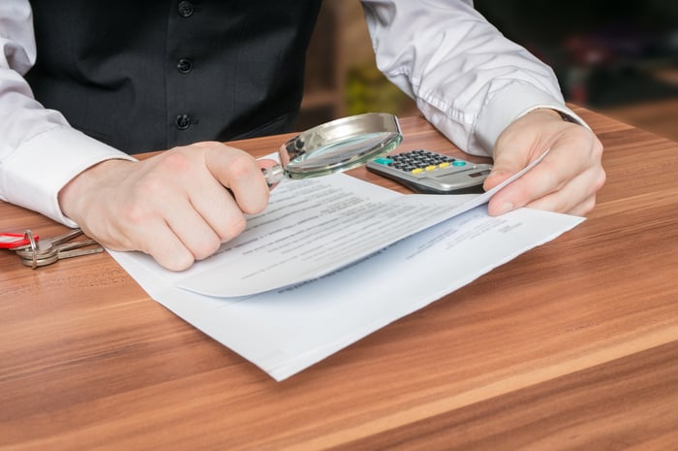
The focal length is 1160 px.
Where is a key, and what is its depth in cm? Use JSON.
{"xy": [57, 249], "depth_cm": 75.2}
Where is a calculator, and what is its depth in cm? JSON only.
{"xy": [432, 172], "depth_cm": 85.3}
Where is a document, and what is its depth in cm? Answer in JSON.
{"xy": [339, 268], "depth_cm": 66.4}
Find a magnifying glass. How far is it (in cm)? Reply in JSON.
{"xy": [336, 146], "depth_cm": 69.7}
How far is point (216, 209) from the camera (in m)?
0.71
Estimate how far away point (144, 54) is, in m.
1.06
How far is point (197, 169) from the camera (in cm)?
72.1
